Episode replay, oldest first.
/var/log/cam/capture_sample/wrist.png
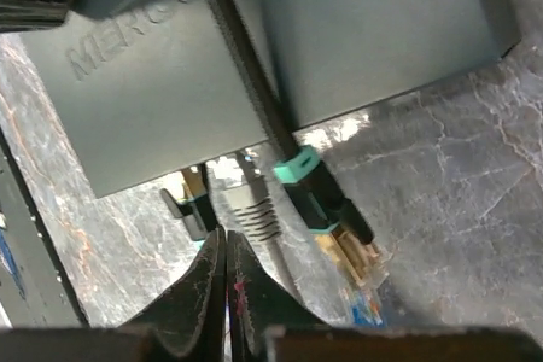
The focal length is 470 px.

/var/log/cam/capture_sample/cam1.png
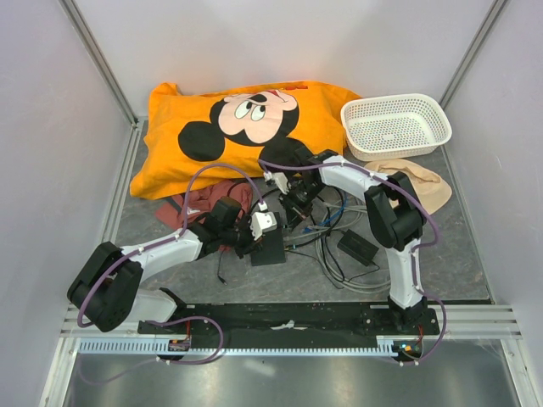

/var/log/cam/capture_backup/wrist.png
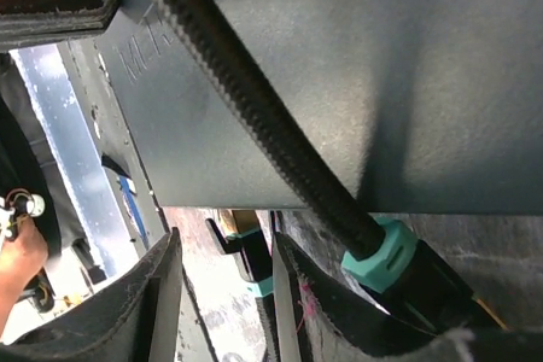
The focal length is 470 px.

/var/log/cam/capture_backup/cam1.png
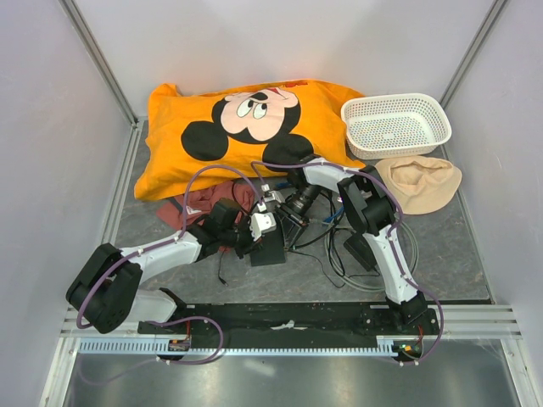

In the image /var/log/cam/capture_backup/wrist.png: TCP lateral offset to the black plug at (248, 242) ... Right: 6 mm
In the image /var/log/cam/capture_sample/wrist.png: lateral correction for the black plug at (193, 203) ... Left: 12 mm
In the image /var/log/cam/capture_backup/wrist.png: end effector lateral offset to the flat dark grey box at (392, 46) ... Right: 21 mm
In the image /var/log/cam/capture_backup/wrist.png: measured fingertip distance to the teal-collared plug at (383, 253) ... 73 mm
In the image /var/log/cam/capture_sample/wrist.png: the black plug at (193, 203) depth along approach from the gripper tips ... 26 mm
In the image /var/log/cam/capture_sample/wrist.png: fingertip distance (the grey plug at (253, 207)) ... 17 mm
